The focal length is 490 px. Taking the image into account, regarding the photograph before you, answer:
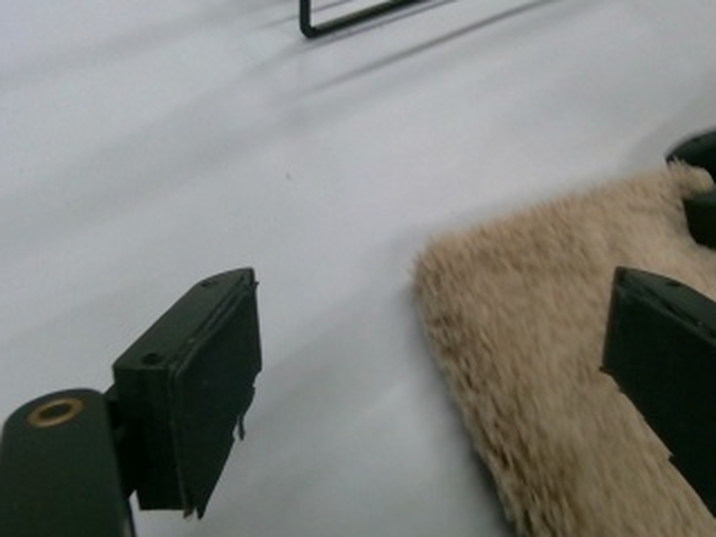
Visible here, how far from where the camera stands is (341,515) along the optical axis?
0.392ft

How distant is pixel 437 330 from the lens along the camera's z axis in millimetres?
143

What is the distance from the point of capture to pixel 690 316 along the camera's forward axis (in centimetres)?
7.3

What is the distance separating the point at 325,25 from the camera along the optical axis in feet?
0.646

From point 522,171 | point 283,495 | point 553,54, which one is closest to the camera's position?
point 283,495

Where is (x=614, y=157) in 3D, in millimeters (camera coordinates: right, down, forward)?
(103, -44, 188)

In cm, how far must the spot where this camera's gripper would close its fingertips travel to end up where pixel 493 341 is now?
3.9

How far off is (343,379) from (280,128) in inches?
3.60

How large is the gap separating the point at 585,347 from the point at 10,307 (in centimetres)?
15.8

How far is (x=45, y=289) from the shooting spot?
13.5cm

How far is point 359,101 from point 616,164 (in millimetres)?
104

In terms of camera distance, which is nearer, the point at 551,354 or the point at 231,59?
the point at 551,354

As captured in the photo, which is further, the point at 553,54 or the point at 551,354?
the point at 553,54

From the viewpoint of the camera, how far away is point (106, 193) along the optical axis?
0.497 ft

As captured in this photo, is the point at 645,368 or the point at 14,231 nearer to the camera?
the point at 645,368

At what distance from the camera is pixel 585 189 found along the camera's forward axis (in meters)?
0.177

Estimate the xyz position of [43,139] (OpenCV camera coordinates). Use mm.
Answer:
(-100, -41, 157)

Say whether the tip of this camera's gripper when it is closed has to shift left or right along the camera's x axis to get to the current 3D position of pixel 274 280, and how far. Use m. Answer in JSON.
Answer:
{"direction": "left", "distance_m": 0.040}

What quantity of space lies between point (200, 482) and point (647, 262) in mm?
150

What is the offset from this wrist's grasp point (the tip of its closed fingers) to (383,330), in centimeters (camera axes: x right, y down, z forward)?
(-0.8, 1.2, 3.1)

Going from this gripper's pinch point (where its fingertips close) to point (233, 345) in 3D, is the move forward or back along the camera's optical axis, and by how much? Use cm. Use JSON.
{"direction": "back", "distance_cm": 2.7}

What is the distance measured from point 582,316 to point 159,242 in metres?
0.127

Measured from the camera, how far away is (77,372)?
0.417 feet

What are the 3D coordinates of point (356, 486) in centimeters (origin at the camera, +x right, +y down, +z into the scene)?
(0.0, 5.5, 12.3)

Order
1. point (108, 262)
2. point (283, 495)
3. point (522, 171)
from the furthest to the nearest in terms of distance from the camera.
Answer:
point (522, 171), point (108, 262), point (283, 495)

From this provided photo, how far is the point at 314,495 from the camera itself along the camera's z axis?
121 millimetres

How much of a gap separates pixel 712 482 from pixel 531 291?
0.082 meters
